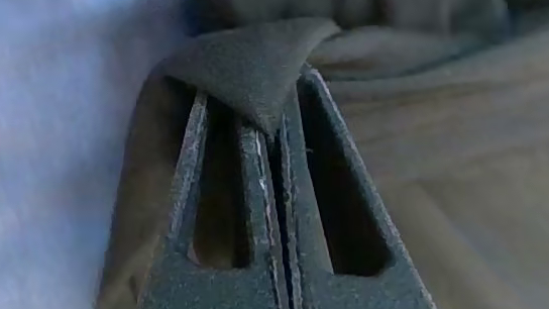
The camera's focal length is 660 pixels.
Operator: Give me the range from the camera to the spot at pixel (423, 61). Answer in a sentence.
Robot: The distance from the camera to the spot at pixel (423, 61) is 0.19m.
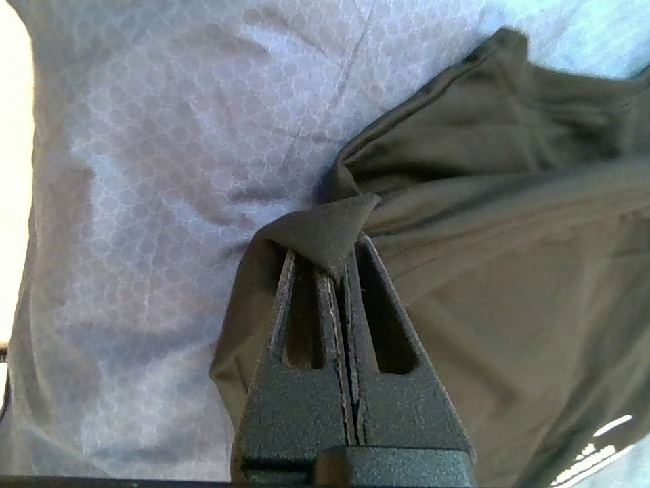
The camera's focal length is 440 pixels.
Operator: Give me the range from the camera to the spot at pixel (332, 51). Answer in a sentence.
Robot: The distance from the camera to the spot at pixel (332, 51) is 0.18m.
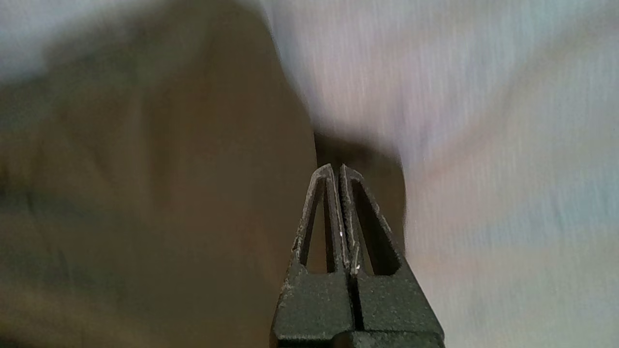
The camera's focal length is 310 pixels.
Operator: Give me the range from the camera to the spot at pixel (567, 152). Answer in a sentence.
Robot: The distance from the camera to the spot at pixel (567, 152) is 0.16m.
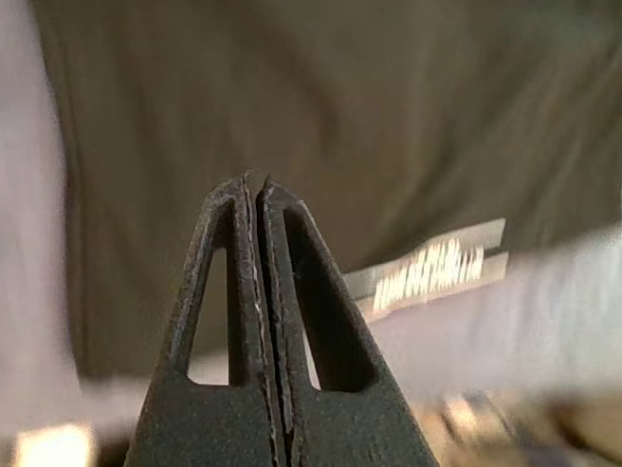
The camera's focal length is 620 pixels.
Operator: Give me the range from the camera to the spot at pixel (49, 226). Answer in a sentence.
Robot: The distance from the camera to the spot at pixel (49, 226) is 0.30m.
